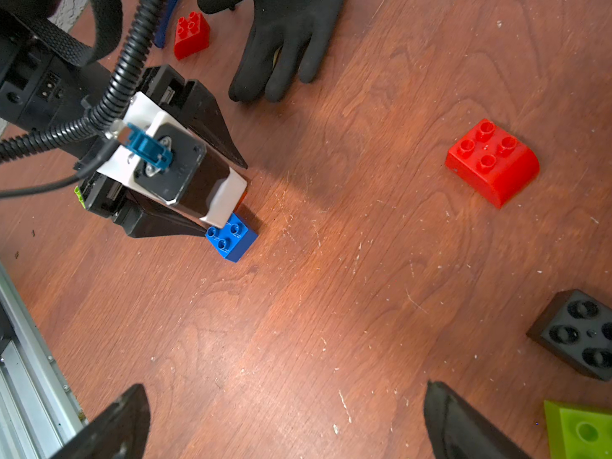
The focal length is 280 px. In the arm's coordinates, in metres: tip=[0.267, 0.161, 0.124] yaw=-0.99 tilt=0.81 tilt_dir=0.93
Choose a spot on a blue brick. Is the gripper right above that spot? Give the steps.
Blue brick: pixel (232, 241)
Going straight down, the gripper lands at: (346, 362)
Error right in the image ≈ -0.089 m
Error up in the image ≈ 0.087 m
Image right, in the arm's axes = (cos(yaw), sin(yaw)) = (cos(-0.99), sin(-0.99)) = (0.549, -0.836)
Image up, in the arm's axes = (-sin(yaw), cos(yaw)) = (0.836, 0.549)
Move = error right × image right + error up × image up = -0.089 × (0.549, -0.836) + 0.087 × (0.836, 0.549) = (0.024, 0.122) m
New position = tip + move = (0.267, 0.161) + (0.024, 0.122) = (0.291, 0.283) m
Length of the move = √(0.024² + 0.122²) = 0.124 m
Lined up (within 0.02 m)? 0.124 ≥ 0.02, so no
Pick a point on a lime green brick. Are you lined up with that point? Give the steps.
Lime green brick: pixel (601, 454)
Going straight down, the gripper lands at: (346, 362)
Error right in the image ≈ 0.122 m
Error up in the image ≈ -0.031 m
Image right, in the arm's axes = (cos(yaw), sin(yaw)) = (cos(-0.99), sin(-0.99)) = (0.549, -0.836)
Image up, in the arm's axes = (-sin(yaw), cos(yaw)) = (0.836, 0.549)
Move = error right × image right + error up × image up = 0.122 × (0.549, -0.836) + (-0.031) × (0.836, 0.549) = (0.041, -0.119) m
New position = tip + move = (0.267, 0.161) + (0.041, -0.119) = (0.308, 0.042) m
Length of the move = √(0.041² + (-0.119)²) = 0.126 m
Lined up (within 0.02 m)? 0.126 ≥ 0.02, so no
